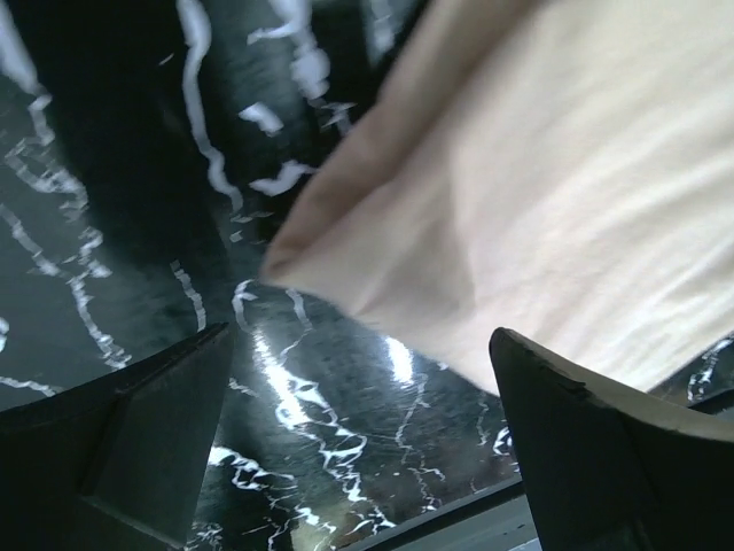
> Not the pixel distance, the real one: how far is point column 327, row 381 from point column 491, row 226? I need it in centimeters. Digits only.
10.8
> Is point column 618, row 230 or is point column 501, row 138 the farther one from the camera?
point column 618, row 230
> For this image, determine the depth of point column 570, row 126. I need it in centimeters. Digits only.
14.7
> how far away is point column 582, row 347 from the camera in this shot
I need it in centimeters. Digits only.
20.6
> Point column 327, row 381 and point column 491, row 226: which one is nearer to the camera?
point column 491, row 226
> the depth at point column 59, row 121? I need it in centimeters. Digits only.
11.6
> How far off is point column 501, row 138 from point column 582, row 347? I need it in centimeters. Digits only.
11.4
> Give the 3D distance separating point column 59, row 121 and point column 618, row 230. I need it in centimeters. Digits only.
19.4
